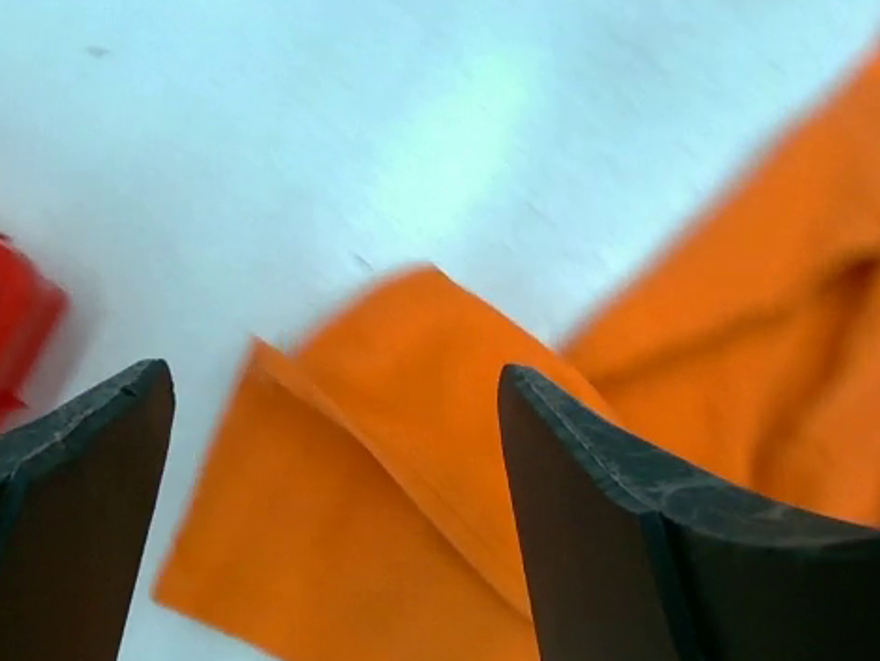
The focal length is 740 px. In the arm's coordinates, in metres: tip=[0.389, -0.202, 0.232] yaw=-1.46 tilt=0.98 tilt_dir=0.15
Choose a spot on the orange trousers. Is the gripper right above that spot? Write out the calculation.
Orange trousers: at (792, 352)
Going straight down, the gripper lands at: (378, 371)
Error right in the image: about 0.192 m
Error up in the image: about 0.009 m
Image right, in the arm's axes = (cos(yaw), sin(yaw)) = (cos(-1.46), sin(-1.46)) = (0.111, -0.994)
Image up, in the arm's axes = (-sin(yaw), cos(yaw)) = (0.994, 0.111)
Move = error right * image right + error up * image up = 0.192 * (0.111, -0.994) + 0.009 * (0.994, 0.111) = (0.030, -0.190) m
Target = tip + move = (0.389, -0.202) + (0.030, -0.190) = (0.419, -0.392) m
Distance to move = sqrt(0.030^2 + (-0.190)^2) = 0.192 m
Lined up (within 0.02 m)? 0.192 >= 0.02, so no
